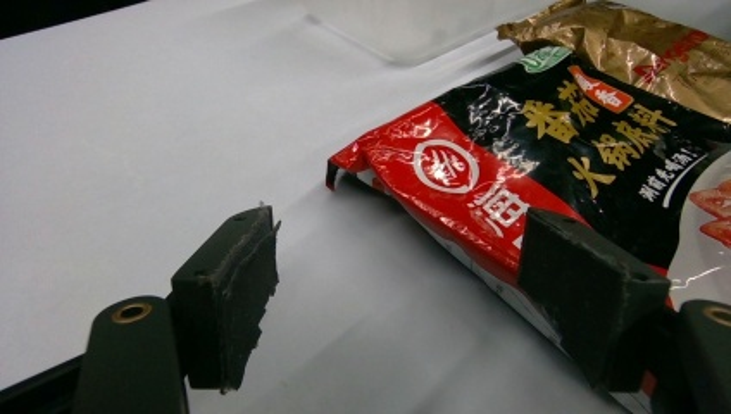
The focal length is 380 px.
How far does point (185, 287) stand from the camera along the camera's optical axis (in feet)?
0.210

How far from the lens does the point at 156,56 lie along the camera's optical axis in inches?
10.46

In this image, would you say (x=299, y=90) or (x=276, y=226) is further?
(x=299, y=90)

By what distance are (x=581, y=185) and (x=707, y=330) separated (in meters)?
0.086

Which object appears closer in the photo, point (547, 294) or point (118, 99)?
point (547, 294)

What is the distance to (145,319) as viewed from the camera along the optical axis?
62 millimetres

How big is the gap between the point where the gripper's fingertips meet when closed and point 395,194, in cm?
2.4

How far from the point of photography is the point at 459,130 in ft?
0.501

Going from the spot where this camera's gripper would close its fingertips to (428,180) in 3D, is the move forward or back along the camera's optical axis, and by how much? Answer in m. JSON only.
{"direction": "forward", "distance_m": 0.023}

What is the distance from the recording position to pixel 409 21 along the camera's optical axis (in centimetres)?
22.1

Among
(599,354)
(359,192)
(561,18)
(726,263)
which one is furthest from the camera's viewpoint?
(561,18)

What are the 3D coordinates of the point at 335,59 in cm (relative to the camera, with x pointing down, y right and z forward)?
(-10.1, -2.1, 25.5)

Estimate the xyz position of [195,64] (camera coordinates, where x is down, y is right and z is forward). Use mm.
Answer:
(-98, -117, 256)

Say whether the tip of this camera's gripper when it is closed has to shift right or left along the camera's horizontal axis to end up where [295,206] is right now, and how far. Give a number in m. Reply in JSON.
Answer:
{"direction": "left", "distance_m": 0.041}

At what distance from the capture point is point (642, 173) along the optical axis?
14.5 cm

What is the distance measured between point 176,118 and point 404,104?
0.132 m

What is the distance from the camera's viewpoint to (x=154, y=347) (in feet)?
0.183

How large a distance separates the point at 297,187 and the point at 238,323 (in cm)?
10.9

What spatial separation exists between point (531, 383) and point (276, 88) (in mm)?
204

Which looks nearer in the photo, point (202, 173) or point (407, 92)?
point (202, 173)

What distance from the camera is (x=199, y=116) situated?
21.5cm

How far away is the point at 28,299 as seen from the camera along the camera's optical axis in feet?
0.460

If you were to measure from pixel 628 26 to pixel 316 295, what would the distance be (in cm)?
22.4

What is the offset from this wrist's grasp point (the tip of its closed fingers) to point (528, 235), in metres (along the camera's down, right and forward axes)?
(-0.001, 0.029, -0.026)

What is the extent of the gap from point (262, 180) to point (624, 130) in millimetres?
163

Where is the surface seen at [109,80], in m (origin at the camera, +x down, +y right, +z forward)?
(-0.084, -0.169, 0.245)

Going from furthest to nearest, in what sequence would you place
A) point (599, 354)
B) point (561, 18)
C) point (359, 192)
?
point (561, 18) → point (359, 192) → point (599, 354)
